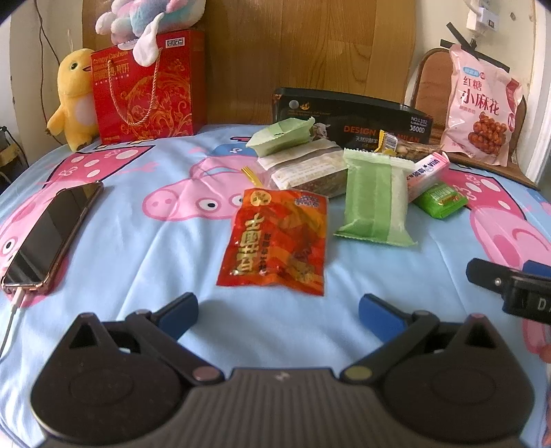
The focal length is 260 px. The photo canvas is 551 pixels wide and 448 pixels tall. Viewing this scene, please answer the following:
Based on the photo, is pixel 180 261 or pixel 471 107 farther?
pixel 471 107

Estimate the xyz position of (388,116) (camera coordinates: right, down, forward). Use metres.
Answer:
(0.125, -0.142, 0.260)

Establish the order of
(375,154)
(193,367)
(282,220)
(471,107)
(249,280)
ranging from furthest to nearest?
(471,107), (375,154), (282,220), (249,280), (193,367)

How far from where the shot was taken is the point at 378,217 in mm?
180

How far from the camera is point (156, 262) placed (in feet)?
0.554

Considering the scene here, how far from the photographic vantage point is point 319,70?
42.3 centimetres

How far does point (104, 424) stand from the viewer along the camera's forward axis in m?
0.034

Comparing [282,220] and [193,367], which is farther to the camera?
[282,220]

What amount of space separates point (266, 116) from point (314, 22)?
0.223 m

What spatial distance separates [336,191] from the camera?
226mm

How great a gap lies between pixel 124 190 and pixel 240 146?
0.170 metres

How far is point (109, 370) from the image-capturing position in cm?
5.1

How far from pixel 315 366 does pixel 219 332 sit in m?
0.056

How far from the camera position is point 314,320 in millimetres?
143

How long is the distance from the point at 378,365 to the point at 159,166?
31.7 cm

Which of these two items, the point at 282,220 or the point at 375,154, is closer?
the point at 282,220

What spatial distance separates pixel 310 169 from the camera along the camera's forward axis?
0.218 metres

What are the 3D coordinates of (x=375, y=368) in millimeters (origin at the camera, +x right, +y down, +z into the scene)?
(25, 36, 61)

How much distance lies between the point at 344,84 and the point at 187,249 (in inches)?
17.82

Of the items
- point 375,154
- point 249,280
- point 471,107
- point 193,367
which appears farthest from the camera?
point 471,107

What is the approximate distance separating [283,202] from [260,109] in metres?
0.366

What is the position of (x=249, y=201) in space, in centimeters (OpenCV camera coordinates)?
(-2.6, -2.9, 20.3)

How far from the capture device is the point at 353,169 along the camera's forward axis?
202 mm
